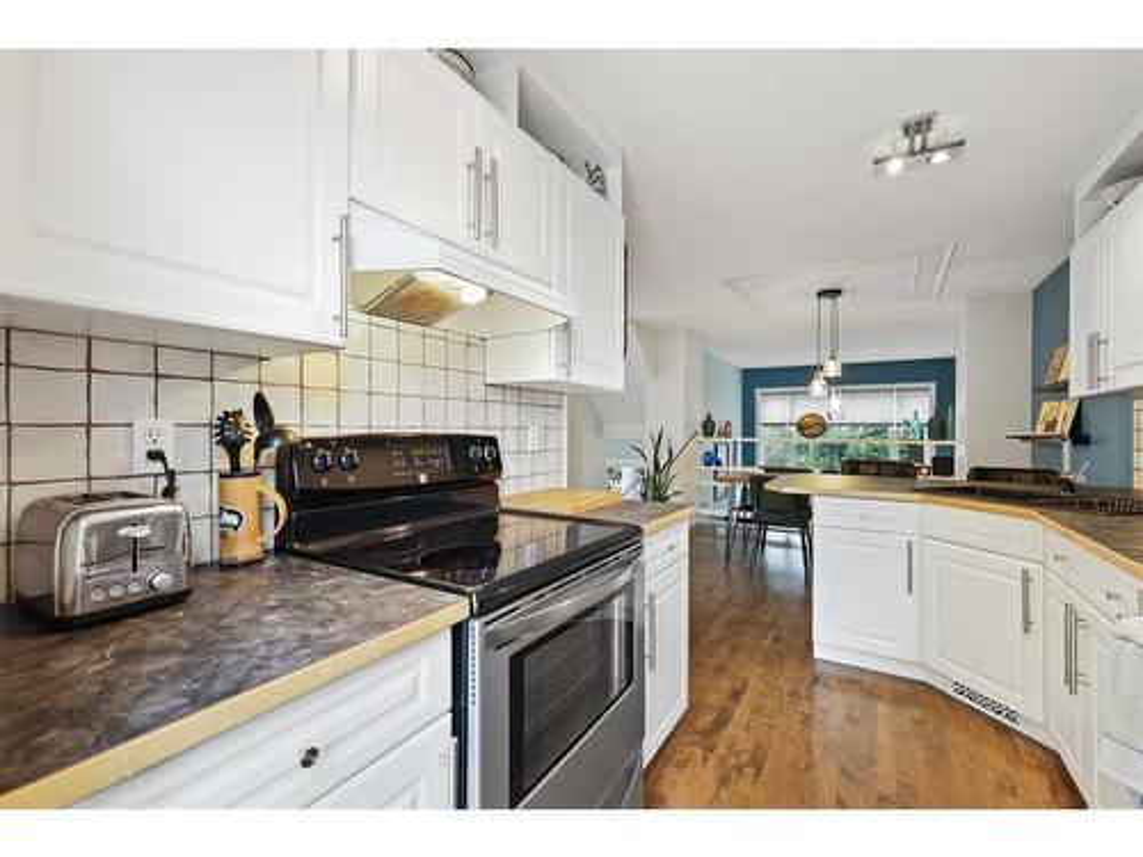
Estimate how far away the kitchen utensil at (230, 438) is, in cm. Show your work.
Edges: (227, 410), (239, 474)
Actual size: about 14.1 cm
Size in pixels = sqrt((239 - 227)^2 + (474 - 410)^2) = 65 px
Focal length: about 510 px
Depth = focal length * actual size / size in pixels = 510 * 14.1 / 65 = 110.6 cm
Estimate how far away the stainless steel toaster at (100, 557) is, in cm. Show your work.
Edges: (11, 557), (191, 557)
Actual size: about 26.8 cm
Size in pixels = 191 - 11 = 180 px
Depth = focal length * actual size / size in pixels = 510 * 26.8 / 180 = 75.9 cm
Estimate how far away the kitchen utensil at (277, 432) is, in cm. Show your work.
Edges: (257, 391), (257, 467)
Actual size: about 16.5 cm
Size in pixels = 467 - 391 = 76 px
Depth = focal length * actual size / size in pixels = 510 * 16.5 / 76 = 110.7 cm
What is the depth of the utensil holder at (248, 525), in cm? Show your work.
Edges: (252, 473), (252, 563)
Actual size: about 18.9 cm
Size in pixels = 563 - 473 = 90 px
Depth = focal length * actual size / size in pixels = 510 * 18.9 / 90 = 107.1 cm
